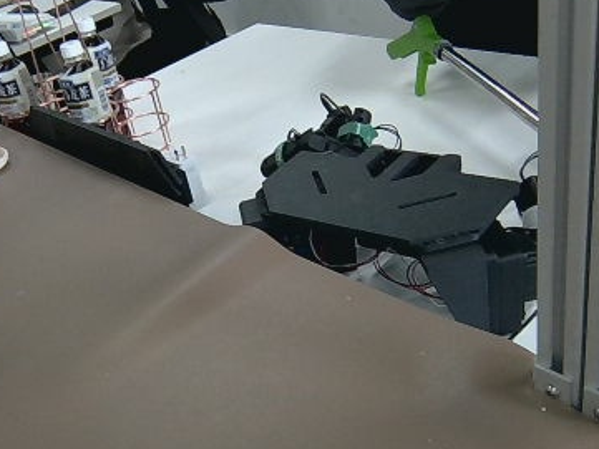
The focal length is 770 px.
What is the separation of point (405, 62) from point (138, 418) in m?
0.94

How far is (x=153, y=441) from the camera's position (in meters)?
0.54

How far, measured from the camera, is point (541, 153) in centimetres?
44.2

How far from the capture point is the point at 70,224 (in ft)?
2.82

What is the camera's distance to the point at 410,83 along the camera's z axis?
126.8cm

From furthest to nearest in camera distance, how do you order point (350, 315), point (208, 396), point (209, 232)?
point (209, 232) > point (350, 315) > point (208, 396)

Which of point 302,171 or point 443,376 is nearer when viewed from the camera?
point 443,376

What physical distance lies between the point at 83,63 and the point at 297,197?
0.49 m

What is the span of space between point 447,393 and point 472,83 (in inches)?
30.35

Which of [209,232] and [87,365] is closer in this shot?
[87,365]

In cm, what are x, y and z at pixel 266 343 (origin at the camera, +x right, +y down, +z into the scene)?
(-2.7, 9.7, 61.8)

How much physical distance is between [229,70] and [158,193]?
0.65m

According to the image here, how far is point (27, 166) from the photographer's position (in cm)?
103.2

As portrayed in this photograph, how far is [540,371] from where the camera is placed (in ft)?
1.68

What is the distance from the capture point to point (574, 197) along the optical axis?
0.43m

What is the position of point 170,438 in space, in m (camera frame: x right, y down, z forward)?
(-0.094, 0.156, 0.542)

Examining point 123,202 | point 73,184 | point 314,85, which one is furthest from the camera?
point 314,85

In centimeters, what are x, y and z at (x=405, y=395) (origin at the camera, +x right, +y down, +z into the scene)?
(7.4, 12.0, 54.1)

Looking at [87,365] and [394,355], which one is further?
[87,365]

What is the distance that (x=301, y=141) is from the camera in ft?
2.96

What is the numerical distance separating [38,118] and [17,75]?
13.0cm

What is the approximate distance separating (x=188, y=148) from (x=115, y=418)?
0.70 m

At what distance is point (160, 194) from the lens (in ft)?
2.92
